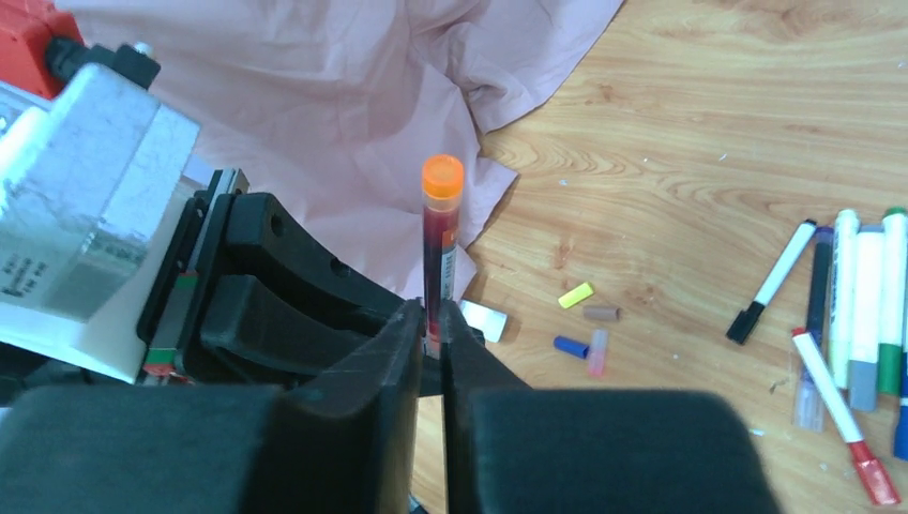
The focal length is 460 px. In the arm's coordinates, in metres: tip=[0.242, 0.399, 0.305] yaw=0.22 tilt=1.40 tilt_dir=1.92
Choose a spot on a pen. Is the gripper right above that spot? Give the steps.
Pen: pixel (748, 316)
Going straight down, the gripper lands at: (431, 314)
Error right in the image ≈ 0.072 m
Error up in the image ≈ 0.063 m
Image right, in the arm's axes = (cos(yaw), sin(yaw)) = (cos(0.22), sin(0.22)) = (0.976, 0.218)
Image up, in the arm's axes = (-sin(yaw), cos(yaw)) = (-0.218, 0.976)
Move = error right * image right + error up * image up = 0.072 * (0.976, 0.218) + 0.063 * (-0.218, 0.976) = (0.057, 0.077) m
Target = tip + move = (0.242, 0.399) + (0.057, 0.077) = (0.299, 0.476) m
Length of the move = sqrt(0.057^2 + 0.077^2) = 0.096 m
Lined up (within 0.02 m)? 0.096 >= 0.02, so no
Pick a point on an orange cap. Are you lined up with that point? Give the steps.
Orange cap: pixel (442, 168)
Going straight down, the gripper lands at: (431, 314)
Error right in the image ≈ 0.036 m
Error up in the image ≈ 0.015 m
Image right, in the arm's axes = (cos(yaw), sin(yaw)) = (cos(0.22), sin(0.22)) = (0.976, 0.218)
Image up, in the arm's axes = (-sin(yaw), cos(yaw)) = (-0.218, 0.976)
Move = error right * image right + error up * image up = 0.036 * (0.976, 0.218) + 0.015 * (-0.218, 0.976) = (0.032, 0.022) m
Target = tip + move = (0.242, 0.399) + (0.032, 0.022) = (0.274, 0.421) m
Length of the move = sqrt(0.032^2 + 0.022^2) = 0.039 m
Lined up (within 0.02 m)? 0.039 >= 0.02, so no
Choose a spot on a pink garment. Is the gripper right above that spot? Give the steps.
Pink garment: pixel (332, 88)
Going straight down, the gripper lands at: (431, 314)
Error right in the image ≈ -0.191 m
Error up in the image ≈ 0.294 m
Image right, in the arm's axes = (cos(yaw), sin(yaw)) = (cos(0.22), sin(0.22)) = (0.976, 0.218)
Image up, in the arm's axes = (-sin(yaw), cos(yaw)) = (-0.218, 0.976)
Move = error right * image right + error up * image up = -0.191 * (0.976, 0.218) + 0.294 * (-0.218, 0.976) = (-0.251, 0.245) m
Target = tip + move = (0.242, 0.399) + (-0.251, 0.245) = (-0.009, 0.644) m
Length of the move = sqrt((-0.251)^2 + 0.245^2) = 0.351 m
Lined up (within 0.02 m)? 0.351 >= 0.02, so no
